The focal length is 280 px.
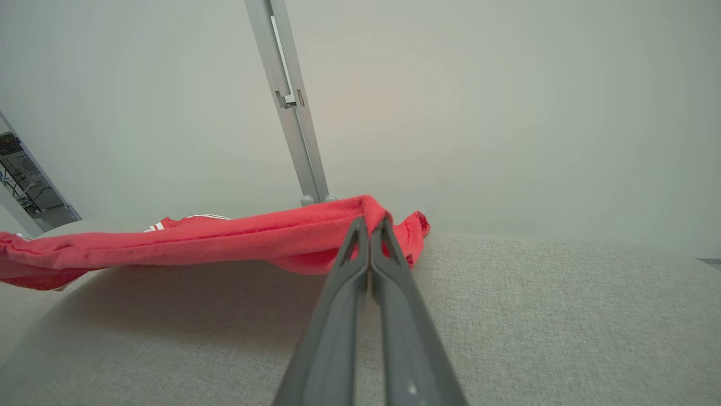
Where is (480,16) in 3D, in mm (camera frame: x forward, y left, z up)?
(450, -199, 307)

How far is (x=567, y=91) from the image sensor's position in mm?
476

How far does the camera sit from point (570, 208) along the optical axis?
0.586 meters

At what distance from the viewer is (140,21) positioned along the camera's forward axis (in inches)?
23.10

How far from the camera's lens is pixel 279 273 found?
0.308 m

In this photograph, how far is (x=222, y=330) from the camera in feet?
0.833

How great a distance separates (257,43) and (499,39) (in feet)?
1.494

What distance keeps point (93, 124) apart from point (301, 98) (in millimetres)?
679

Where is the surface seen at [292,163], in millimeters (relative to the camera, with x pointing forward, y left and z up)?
(695, 168, 97)

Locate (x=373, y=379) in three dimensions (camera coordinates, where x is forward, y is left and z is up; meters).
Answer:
(0.205, -0.010, -0.131)

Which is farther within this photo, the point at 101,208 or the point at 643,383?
the point at 101,208

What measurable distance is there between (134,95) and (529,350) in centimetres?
94.2

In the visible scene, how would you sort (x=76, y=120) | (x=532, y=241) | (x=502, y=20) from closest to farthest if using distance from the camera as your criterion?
(x=532, y=241) → (x=502, y=20) → (x=76, y=120)

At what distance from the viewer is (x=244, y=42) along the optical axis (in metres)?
0.563

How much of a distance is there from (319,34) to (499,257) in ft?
1.628

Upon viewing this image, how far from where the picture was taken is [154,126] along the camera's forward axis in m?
0.732

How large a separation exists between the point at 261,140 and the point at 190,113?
194 mm

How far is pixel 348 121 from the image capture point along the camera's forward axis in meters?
0.602

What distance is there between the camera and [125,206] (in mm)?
950

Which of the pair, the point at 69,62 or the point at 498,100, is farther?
the point at 69,62

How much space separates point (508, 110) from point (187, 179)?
845 mm

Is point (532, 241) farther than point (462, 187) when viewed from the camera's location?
No

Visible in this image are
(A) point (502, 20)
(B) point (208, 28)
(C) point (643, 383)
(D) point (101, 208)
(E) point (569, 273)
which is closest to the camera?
(C) point (643, 383)
